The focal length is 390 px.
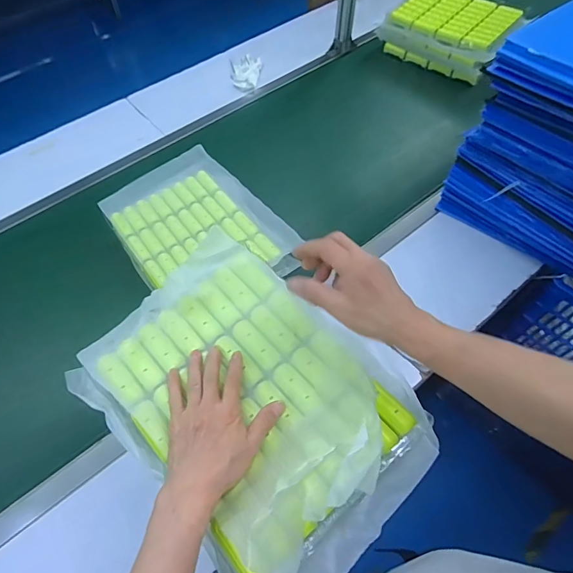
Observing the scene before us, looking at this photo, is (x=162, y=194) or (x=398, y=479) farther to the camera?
(x=162, y=194)

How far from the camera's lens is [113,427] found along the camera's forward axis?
47.4 centimetres

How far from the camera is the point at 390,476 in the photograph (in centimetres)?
45.9

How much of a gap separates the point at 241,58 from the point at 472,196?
93.0cm

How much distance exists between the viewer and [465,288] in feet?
2.954

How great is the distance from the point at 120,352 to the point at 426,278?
0.694 m

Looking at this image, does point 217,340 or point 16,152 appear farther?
point 16,152

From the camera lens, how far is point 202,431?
0.420 meters

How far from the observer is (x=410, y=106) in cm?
132.2

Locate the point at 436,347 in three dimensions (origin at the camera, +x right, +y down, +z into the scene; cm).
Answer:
(14.4, 5.9, 38.8)

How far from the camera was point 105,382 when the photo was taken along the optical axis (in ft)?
1.521

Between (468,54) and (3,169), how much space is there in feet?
4.527

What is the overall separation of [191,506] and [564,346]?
985 mm

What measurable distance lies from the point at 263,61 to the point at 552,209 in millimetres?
1058

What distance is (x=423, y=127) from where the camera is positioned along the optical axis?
1.312 meters

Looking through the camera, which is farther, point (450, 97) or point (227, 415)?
point (450, 97)

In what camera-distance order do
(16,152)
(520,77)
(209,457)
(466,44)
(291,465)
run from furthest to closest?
(466,44) > (16,152) > (520,77) > (291,465) > (209,457)

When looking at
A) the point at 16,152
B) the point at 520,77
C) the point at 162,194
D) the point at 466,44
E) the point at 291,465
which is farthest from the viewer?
the point at 466,44

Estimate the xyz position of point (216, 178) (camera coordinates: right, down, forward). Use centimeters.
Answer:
(-17.0, -25.8, 94.6)

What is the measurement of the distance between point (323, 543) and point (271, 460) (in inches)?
4.02

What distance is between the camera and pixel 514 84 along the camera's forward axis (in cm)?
71.6

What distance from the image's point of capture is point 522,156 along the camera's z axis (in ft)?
2.568

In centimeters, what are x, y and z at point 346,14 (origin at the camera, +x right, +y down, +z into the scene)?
(19.1, -87.7, 130.7)
